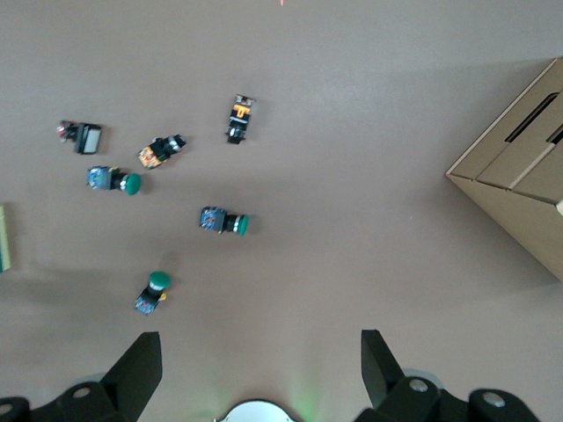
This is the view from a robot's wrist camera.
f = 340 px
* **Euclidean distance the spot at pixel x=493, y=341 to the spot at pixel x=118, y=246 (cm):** 73.8
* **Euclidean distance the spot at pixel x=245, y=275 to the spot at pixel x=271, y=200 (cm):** 15.1
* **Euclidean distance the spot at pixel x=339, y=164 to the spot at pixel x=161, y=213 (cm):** 32.3
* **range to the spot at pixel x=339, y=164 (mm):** 581
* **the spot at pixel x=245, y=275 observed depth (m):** 0.631
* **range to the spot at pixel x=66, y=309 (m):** 0.652
